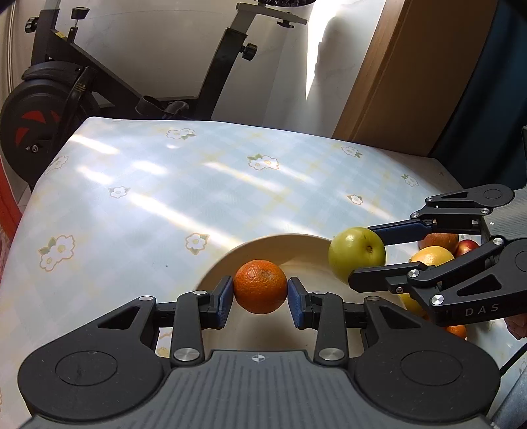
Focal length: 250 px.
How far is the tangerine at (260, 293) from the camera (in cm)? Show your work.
Actual size: about 3.5 cm
Edges: (260, 259), (260, 313)
Size in the image = 313 - 259 = 54 px
Distance from the camera = focal length * actual size / size in the image = 250 * 3.5 / 54 = 16.2 cm
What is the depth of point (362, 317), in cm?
9.6
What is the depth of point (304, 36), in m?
0.646
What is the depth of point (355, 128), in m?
0.487
